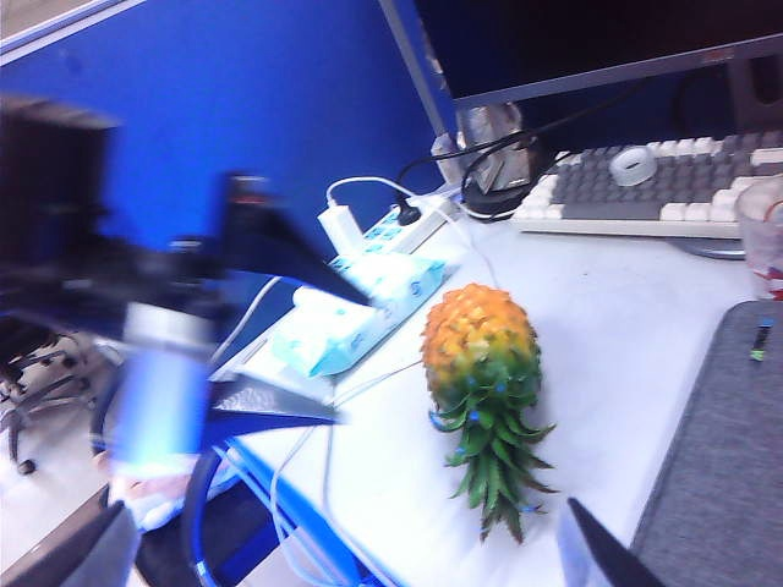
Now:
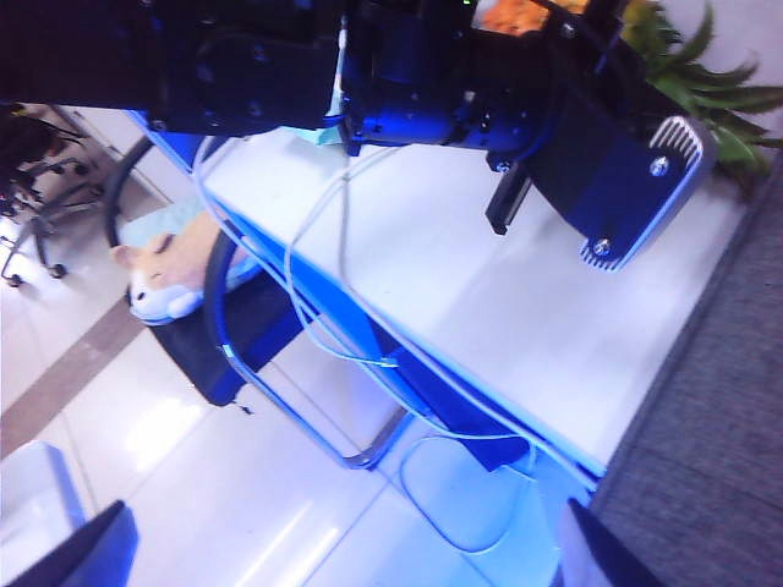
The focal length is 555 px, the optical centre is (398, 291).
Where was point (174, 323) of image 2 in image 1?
[146, 535]
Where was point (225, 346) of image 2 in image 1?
[199, 563]
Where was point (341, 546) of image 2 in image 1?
out of view
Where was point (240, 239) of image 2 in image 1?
[225, 452]
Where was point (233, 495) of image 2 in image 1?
out of view
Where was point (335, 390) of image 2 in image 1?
out of view
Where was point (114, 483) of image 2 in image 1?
out of view
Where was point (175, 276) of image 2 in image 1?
[155, 485]
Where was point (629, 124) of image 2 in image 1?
moved
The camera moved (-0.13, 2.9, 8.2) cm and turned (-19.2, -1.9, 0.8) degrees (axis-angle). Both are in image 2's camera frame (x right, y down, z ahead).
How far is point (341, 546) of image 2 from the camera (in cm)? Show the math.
Same point in image 1: out of view, so can't triangulate
Estimated depth ≈ 120.5 cm
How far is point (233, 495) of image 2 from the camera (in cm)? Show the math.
Same point in image 1: out of view, so can't triangulate
Estimated depth ≈ 141.0 cm
